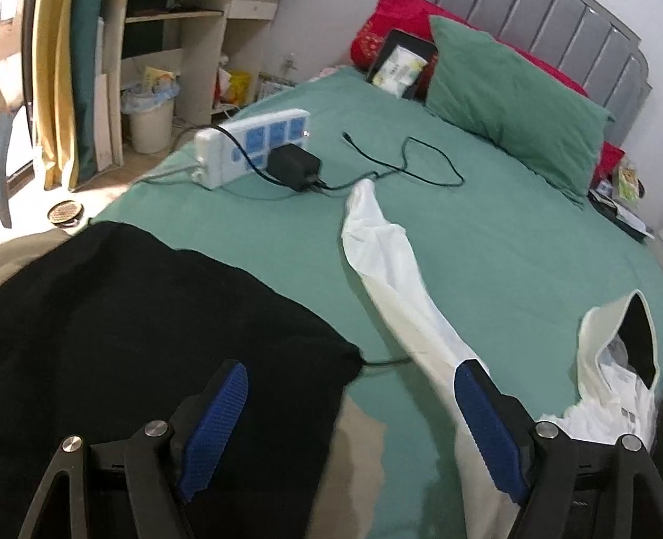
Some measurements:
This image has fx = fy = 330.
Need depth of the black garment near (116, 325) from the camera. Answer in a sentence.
The estimated depth of the black garment near (116, 325) from the camera is 0.139 meters.
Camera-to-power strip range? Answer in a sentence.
The power strip has a depth from the camera of 0.394 meters.
